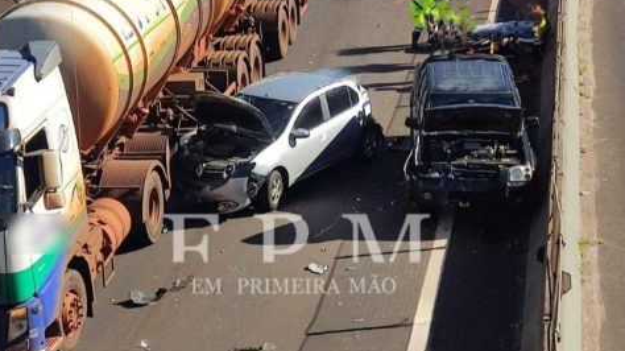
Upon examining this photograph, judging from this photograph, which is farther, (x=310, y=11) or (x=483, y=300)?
(x=310, y=11)

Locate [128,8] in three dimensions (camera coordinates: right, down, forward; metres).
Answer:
(-2.58, -2.34, 15.93)

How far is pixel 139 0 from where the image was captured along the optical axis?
647 inches

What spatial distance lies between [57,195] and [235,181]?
4.69 meters

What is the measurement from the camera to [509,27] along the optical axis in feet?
75.7

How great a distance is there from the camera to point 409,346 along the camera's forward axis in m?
13.3

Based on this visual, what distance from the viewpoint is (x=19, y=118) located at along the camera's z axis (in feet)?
38.2

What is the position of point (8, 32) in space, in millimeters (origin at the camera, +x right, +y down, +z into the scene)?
(-3884, -1826, 14489)

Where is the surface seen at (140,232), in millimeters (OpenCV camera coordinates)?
(-2368, 789, 15747)

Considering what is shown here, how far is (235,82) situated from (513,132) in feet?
18.5

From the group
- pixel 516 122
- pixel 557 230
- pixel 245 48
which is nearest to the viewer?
pixel 557 230

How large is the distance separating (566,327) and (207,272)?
5.09m

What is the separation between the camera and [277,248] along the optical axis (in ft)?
52.0

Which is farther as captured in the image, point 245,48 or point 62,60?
point 245,48

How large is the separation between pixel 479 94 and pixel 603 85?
5.15m

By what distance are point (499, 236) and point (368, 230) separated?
1821mm

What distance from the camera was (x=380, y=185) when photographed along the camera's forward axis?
58.6 ft

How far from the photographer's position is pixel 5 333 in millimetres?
11704

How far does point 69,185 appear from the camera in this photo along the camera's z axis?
41.7 ft

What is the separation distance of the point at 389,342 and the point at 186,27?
7.05 metres

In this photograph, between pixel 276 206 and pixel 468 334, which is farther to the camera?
pixel 276 206

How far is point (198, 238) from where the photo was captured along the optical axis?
640 inches

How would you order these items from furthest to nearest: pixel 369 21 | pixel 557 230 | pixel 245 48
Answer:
pixel 369 21 → pixel 245 48 → pixel 557 230
